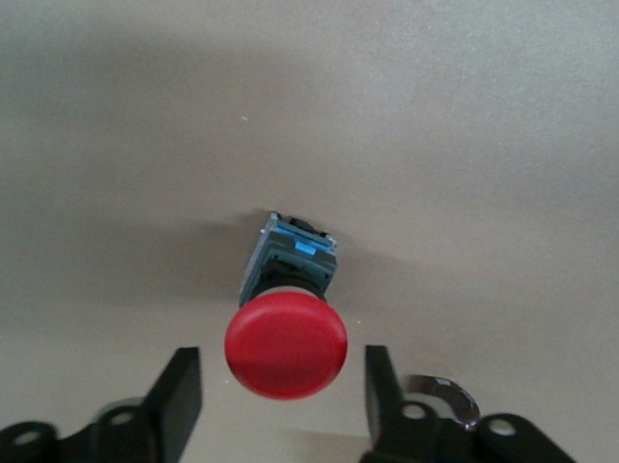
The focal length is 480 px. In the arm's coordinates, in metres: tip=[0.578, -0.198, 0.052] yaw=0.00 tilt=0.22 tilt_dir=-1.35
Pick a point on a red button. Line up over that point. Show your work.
Red button: pixel (286, 339)
Where the gripper would land: (282, 370)
Offset right in the image ≈ 0.002 m
Offset up in the image ≈ 0.020 m
Image right, in the arm's axes = (cos(yaw), sin(yaw)) = (cos(0.00), sin(0.00)) = (1.000, 0.000)
Image up, in the arm's axes = (-sin(yaw), cos(yaw)) = (0.000, 1.000)
Move = offset right * image right + offset up * image up = 0.002 * (1.000, 0.000) + 0.020 * (0.000, 1.000) = (0.002, 0.020) m
New position = tip + move = (0.578, -0.198) + (0.002, 0.020) = (0.580, -0.178) m
Distance to move = sqrt(0.002^2 + 0.020^2) = 0.02010 m
Already lined up (within 0.02 m)? 0.02010 >= 0.02, so no
